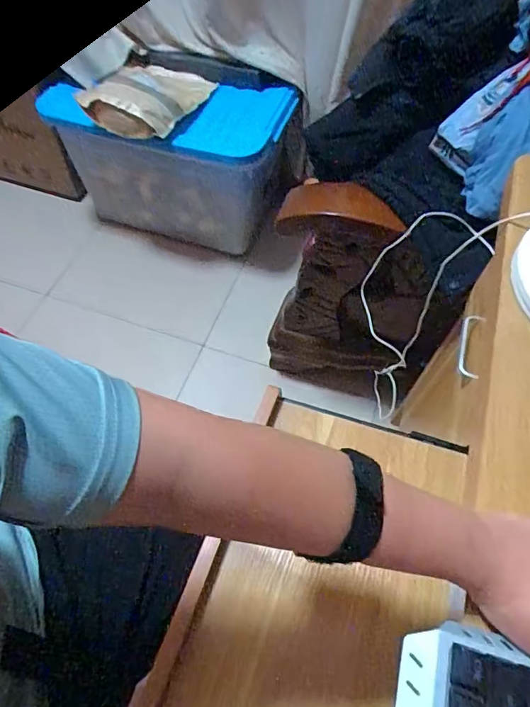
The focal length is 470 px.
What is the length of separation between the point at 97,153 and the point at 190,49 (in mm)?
307

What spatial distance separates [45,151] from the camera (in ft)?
4.060

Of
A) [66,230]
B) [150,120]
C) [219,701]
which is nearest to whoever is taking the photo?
[219,701]

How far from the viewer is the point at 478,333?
0.626 metres

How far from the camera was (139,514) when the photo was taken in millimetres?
248

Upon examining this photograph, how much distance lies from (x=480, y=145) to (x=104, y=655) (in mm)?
850

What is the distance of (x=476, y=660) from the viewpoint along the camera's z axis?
284 mm

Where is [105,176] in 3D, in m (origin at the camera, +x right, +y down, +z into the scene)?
(-0.392, -0.437, 1.146)

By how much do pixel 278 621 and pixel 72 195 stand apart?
129.8 cm

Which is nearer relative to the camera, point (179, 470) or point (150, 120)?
point (179, 470)

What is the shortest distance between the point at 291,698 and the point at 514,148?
30.08 inches

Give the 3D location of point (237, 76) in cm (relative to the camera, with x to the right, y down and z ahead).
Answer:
(-6.3, -63.9, 107.2)

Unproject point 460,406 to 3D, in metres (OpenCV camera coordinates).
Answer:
(0.274, 0.075, 0.651)

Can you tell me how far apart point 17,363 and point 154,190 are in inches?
41.21

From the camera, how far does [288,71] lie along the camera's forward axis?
1.131 metres

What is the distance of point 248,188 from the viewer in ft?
3.633

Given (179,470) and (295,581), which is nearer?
(179,470)

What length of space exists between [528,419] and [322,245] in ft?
1.797

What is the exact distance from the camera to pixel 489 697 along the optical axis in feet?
0.888

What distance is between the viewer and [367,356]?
3.555 ft

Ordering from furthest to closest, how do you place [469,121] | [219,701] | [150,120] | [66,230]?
[66,230] > [150,120] > [469,121] > [219,701]

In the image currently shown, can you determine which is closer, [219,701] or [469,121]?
[219,701]

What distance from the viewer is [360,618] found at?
44.2cm
